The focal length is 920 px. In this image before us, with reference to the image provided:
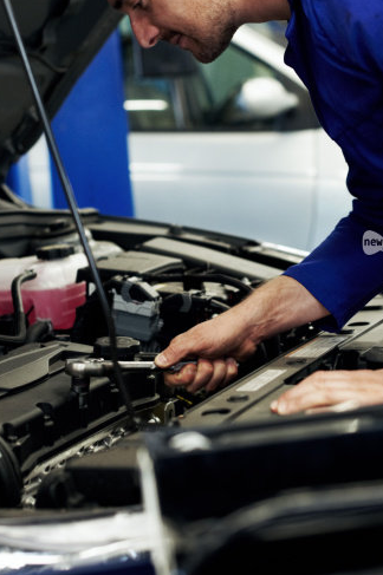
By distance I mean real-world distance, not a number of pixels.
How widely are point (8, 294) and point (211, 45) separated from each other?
28.6 inches

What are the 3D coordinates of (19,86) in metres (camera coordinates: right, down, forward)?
(-0.42, -0.50, 2.26)

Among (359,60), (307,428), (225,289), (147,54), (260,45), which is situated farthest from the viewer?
(260,45)

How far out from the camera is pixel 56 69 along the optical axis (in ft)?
7.43

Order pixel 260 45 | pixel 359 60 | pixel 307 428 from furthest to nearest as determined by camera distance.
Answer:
1. pixel 260 45
2. pixel 359 60
3. pixel 307 428

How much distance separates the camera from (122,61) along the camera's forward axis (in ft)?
13.5

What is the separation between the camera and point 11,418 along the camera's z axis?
1.26m

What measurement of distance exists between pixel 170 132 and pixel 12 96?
2.01 m

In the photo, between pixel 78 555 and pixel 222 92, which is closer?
pixel 78 555

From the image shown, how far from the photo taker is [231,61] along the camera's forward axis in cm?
395

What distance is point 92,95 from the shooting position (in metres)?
3.79

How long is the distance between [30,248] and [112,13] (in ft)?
1.97

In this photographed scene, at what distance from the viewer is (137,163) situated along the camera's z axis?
4.34 meters

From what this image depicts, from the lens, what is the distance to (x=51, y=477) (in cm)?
112

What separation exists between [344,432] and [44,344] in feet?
2.93

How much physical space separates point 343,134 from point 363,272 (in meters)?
0.33

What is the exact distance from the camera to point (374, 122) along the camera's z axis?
1.43 meters

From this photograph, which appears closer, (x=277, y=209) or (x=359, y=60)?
(x=359, y=60)

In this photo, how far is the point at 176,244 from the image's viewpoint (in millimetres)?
2211

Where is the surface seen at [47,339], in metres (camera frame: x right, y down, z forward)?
(-0.27, 0.10, 1.75)

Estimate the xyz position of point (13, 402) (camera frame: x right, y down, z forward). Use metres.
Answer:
(-0.25, 0.16, 1.33)

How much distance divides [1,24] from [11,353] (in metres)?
0.96

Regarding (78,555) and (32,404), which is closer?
(78,555)
